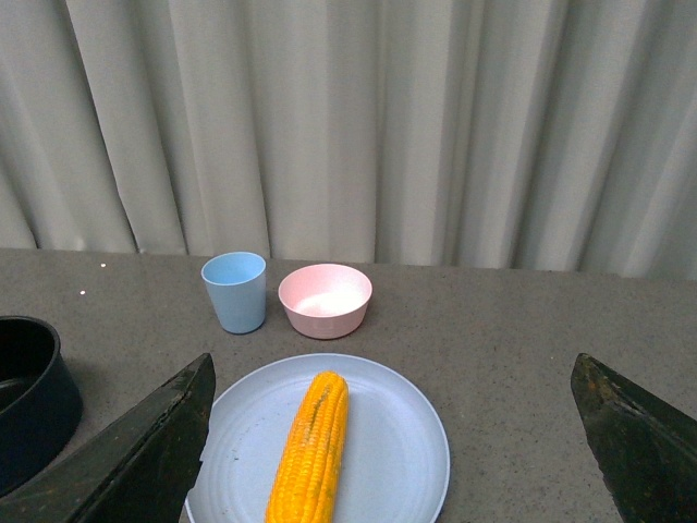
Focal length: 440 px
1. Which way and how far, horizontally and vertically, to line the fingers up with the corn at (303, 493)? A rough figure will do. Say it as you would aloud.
Four centimetres to the left, then twenty-three centimetres down.
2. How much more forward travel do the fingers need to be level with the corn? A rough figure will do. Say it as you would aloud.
Eleven centimetres.
